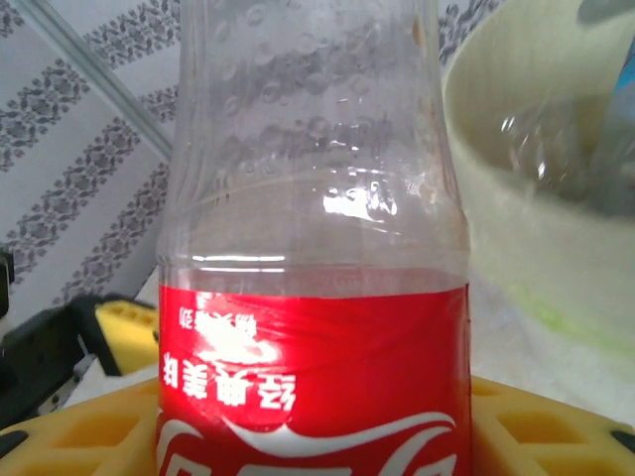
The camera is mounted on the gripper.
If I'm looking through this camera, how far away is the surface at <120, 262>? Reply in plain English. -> Depth: 831 mm.
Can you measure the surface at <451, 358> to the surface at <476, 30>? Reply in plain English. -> I get 273 mm.
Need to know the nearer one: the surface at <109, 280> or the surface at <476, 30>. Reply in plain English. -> The surface at <476, 30> is nearer.
